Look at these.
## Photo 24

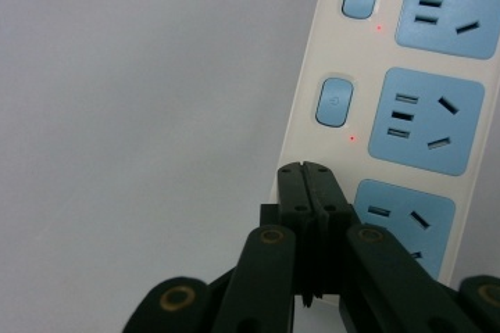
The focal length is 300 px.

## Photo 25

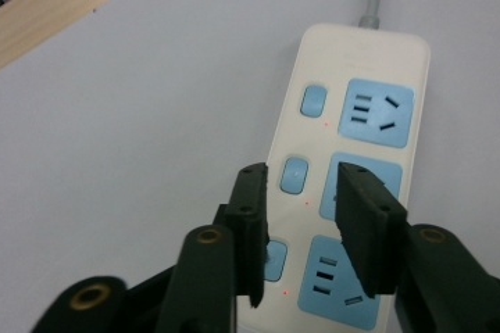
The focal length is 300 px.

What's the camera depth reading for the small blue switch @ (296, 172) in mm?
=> 152 mm
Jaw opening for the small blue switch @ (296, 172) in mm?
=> 11 mm
